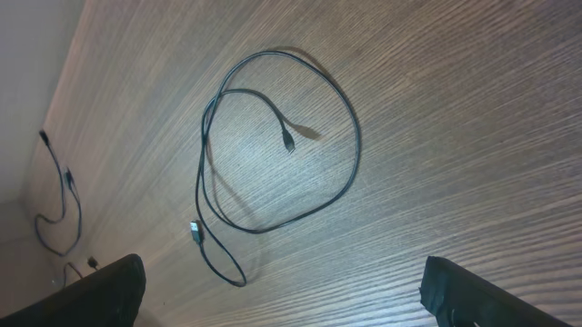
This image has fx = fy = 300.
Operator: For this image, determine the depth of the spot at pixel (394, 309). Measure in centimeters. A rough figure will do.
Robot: Depth: 29 centimeters.
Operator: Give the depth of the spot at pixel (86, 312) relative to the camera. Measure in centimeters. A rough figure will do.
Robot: About 7 centimeters from the camera.
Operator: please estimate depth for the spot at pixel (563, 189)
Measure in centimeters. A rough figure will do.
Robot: 20 centimeters or so.
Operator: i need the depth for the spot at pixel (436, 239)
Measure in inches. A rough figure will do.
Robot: Roughly 10 inches.
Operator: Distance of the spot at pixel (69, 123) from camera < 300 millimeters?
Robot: no
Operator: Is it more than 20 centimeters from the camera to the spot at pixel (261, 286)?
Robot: yes
